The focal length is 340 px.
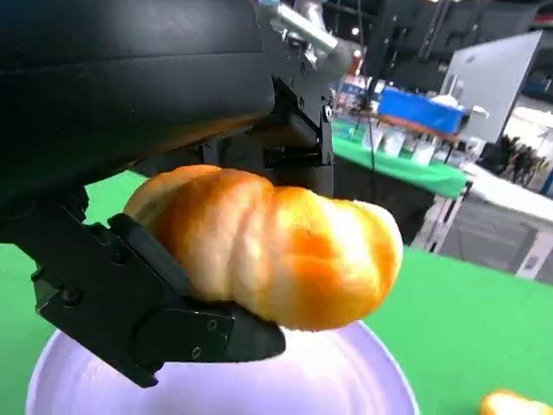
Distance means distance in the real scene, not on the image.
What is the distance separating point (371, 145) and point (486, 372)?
0.80 meters

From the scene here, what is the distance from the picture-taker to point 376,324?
0.976ft

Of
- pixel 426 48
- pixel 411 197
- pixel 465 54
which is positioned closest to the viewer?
pixel 411 197

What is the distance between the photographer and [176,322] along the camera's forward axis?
0.276ft

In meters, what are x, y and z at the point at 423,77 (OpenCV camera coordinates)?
(1.025, -0.949, 2.430)

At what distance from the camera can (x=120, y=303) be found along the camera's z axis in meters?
0.08

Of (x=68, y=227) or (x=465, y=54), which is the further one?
(x=465, y=54)

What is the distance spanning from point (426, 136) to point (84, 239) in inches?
44.58

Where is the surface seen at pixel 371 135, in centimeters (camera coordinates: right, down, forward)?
(26.2, -21.5, 99.1)

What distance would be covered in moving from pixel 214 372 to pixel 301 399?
0.05 meters

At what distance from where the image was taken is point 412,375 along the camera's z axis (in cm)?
24.8

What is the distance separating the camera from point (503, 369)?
281 millimetres

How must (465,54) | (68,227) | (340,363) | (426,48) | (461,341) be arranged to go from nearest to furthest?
(68,227) → (340,363) → (461,341) → (465,54) → (426,48)

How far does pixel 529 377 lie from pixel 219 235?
321 millimetres

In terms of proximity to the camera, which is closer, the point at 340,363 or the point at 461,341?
the point at 340,363

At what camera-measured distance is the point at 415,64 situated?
2.46 m

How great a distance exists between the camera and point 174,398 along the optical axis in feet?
0.57

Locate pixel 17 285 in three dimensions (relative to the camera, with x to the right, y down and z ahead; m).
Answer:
(-0.180, 0.053, 0.229)

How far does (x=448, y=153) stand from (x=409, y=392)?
1.17 m

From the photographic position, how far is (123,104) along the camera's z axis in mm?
61

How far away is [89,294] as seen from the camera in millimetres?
75

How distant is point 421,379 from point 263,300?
0.681ft

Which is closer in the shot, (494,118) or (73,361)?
(73,361)
